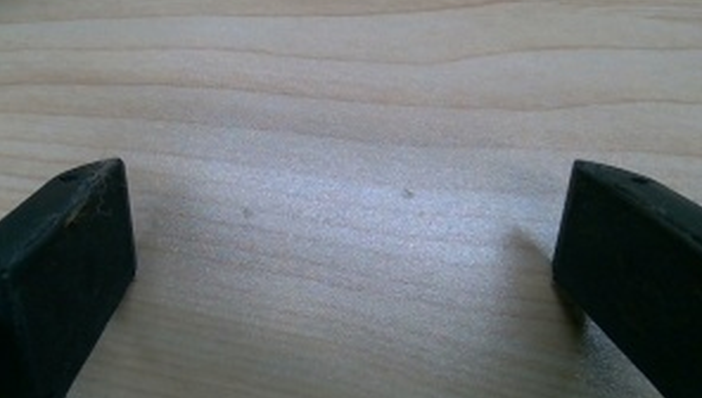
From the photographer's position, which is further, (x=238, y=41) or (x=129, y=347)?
(x=238, y=41)

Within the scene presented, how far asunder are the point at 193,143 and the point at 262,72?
2.4cm

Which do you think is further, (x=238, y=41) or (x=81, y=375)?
(x=238, y=41)

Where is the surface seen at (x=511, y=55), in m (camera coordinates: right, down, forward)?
(0.038, -0.035, 0.127)

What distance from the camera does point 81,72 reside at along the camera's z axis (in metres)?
0.114

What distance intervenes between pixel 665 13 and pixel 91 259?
0.482 feet

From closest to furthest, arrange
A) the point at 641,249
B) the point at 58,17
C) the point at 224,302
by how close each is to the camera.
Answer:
the point at 641,249
the point at 224,302
the point at 58,17

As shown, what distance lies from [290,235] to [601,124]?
0.075 m

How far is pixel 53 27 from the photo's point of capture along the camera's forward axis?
0.118m

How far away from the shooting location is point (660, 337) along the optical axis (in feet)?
0.240

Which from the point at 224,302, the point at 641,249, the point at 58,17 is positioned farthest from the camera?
the point at 58,17

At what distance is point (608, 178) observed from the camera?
83 millimetres

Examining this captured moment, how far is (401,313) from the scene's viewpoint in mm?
99

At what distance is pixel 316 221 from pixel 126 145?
45mm

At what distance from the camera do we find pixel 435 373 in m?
0.096

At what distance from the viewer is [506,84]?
12.4cm

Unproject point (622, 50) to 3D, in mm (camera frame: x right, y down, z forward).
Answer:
(66, -37, 131)

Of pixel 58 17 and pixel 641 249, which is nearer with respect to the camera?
pixel 641 249

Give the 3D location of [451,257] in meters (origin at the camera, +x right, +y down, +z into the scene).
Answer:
(0.020, 0.011, 0.105)

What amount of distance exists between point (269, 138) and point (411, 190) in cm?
3.3

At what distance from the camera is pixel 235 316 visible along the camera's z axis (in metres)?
0.096

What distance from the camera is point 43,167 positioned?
0.340 ft
